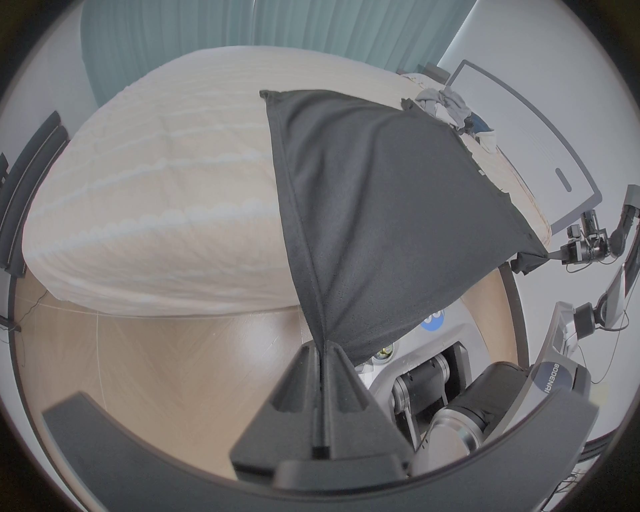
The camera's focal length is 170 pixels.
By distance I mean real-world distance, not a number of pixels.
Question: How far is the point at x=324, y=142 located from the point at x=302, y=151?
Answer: 4.1 centimetres

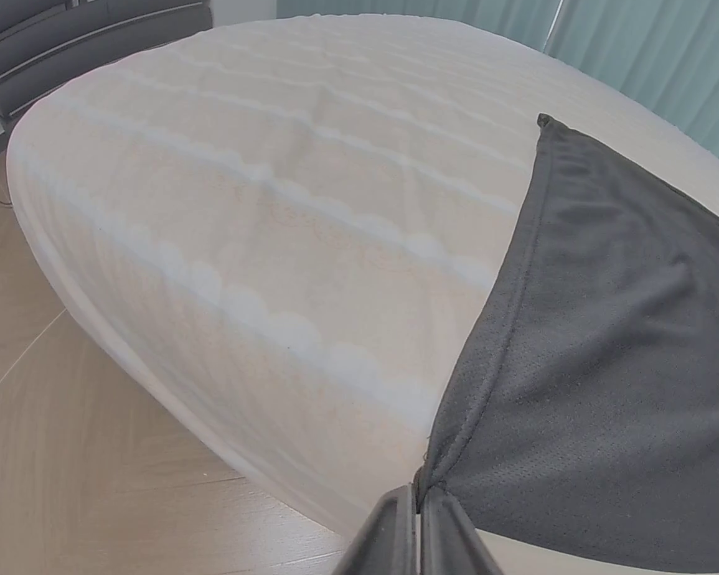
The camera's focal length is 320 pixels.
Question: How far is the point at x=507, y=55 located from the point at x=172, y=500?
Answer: 111.4 centimetres

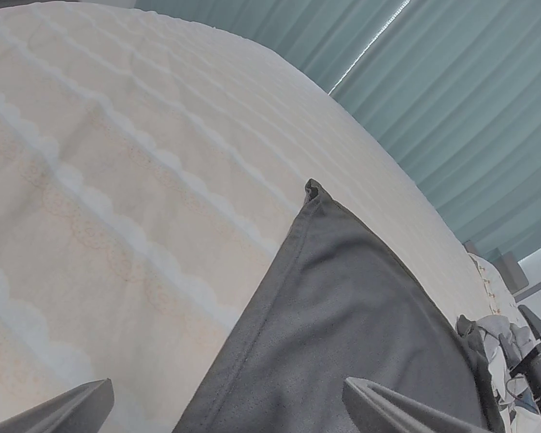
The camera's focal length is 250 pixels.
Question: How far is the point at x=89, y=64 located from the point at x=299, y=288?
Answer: 32.0 centimetres

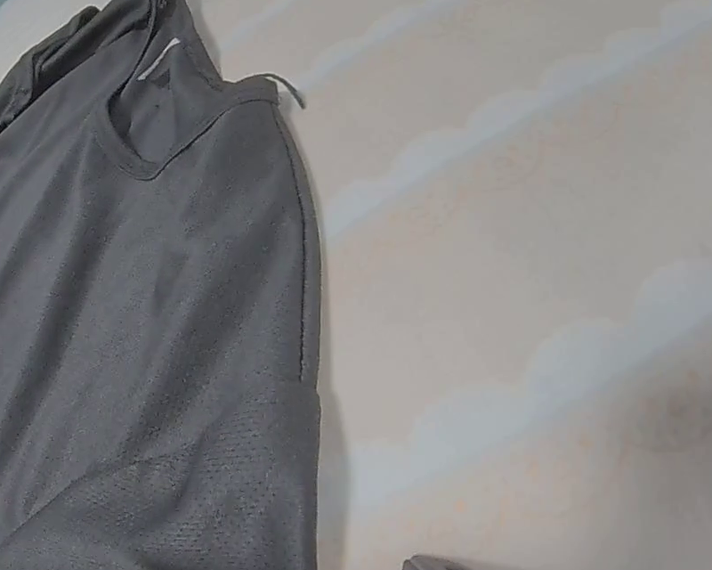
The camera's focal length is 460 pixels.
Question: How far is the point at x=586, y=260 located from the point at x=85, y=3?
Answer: 54.2 centimetres

